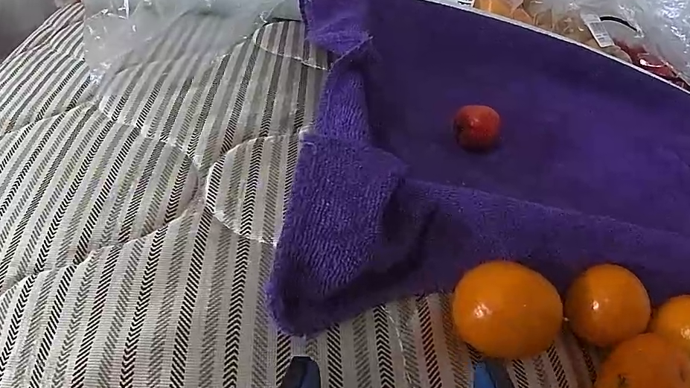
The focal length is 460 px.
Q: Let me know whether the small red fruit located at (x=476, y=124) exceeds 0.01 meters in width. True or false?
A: True.
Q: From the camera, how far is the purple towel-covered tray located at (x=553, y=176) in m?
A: 0.225
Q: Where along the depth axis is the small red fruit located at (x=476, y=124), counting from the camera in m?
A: 0.210
